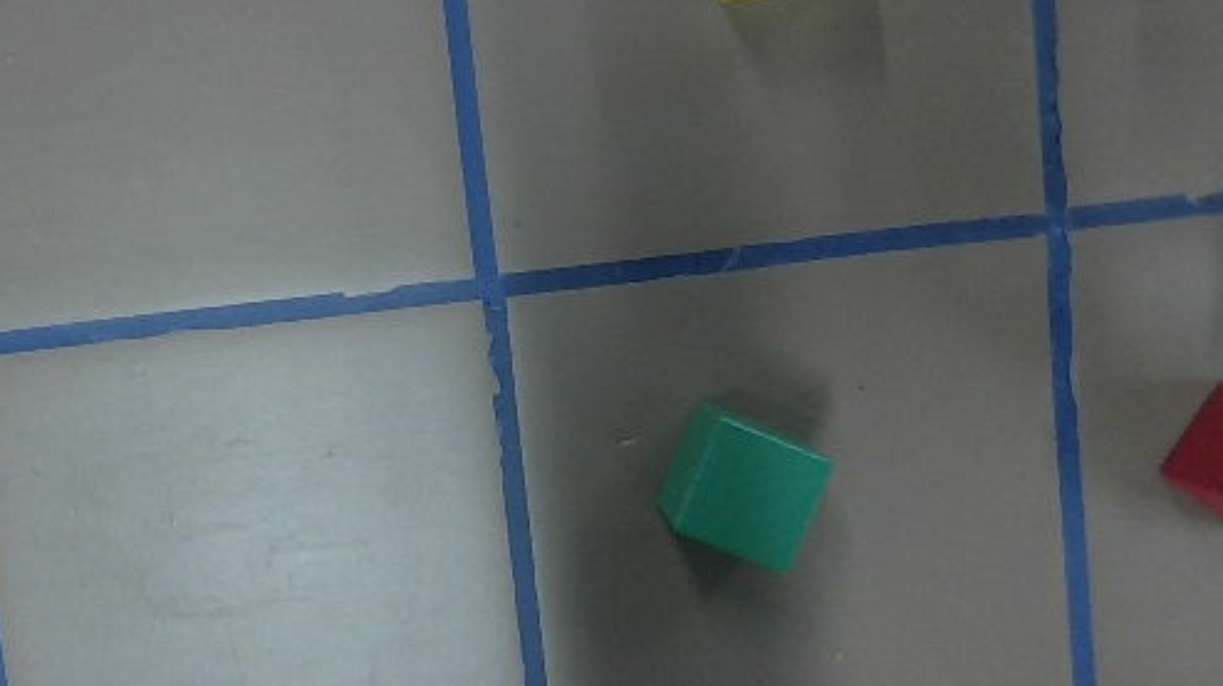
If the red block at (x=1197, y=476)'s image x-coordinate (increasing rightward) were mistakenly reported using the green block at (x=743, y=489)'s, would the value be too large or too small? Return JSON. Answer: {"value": "too small"}
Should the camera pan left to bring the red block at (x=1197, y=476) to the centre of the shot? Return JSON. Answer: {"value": "no"}
